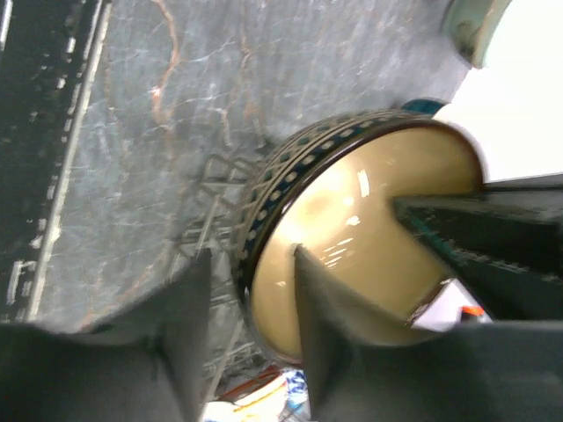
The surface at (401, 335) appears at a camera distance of 3 in.
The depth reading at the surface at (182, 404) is 4 in.
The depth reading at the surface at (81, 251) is 10 in.
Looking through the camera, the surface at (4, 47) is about 6 in away.
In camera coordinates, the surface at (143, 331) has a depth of 3 in.
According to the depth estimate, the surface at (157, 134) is 10 in from the camera.
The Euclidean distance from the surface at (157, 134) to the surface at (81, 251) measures 4 in.
